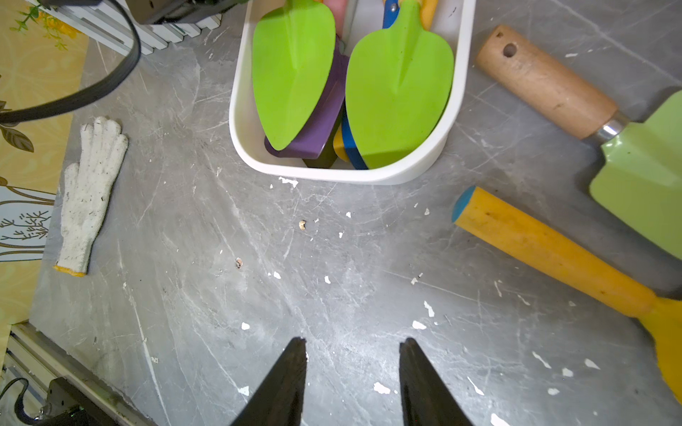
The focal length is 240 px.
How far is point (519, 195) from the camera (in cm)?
16.1
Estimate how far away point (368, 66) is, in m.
0.174
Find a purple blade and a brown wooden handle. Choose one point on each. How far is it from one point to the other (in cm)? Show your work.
Purple blade: pixel (325, 118), depth ≈ 17.7 cm
Brown wooden handle: pixel (546, 81), depth ≈ 13.7 cm
Difference in the image plane ≈ 13.0 cm
Depth difference = 17.7 − 13.7 = 4.0 cm
Total distance = √(difference in the image plane² + depth difference²) = √(13.0² + 4.0²) = 13.6 cm
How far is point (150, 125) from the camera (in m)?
0.345
